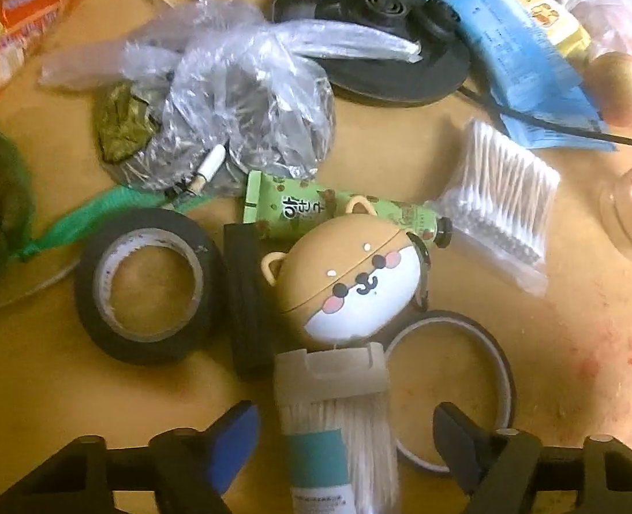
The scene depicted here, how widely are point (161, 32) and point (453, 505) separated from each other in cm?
28.6

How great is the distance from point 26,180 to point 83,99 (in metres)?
0.068

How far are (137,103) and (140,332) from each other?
0.363 feet

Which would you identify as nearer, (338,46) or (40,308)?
(40,308)

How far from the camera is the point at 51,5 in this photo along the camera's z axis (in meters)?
0.200

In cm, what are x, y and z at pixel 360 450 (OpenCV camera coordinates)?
(1.6, 7.0, 14.4)

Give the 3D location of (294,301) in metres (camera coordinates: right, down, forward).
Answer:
(-0.009, 0.018, 0.170)

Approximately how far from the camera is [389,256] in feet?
0.571

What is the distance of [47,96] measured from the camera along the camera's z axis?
21.8 centimetres

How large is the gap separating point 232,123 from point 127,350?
11.4cm

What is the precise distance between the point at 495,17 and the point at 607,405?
0.932 feet

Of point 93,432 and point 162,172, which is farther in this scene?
point 162,172

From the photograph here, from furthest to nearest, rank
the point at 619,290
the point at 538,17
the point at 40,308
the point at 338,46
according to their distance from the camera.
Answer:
the point at 538,17 > the point at 619,290 > the point at 338,46 > the point at 40,308

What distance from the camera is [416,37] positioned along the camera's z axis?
0.841ft

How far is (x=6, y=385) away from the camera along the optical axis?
16.2 centimetres

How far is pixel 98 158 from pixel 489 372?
9.52 inches

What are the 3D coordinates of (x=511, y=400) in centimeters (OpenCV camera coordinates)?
(10.3, 7.4, 20.1)

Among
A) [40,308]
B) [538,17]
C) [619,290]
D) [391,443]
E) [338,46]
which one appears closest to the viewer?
[391,443]

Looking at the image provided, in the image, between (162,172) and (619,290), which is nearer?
(162,172)

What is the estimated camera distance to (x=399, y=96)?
24.4 cm

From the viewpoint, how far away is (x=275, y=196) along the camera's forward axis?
0.676ft

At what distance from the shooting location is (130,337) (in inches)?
6.61

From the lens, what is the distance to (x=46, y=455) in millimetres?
156
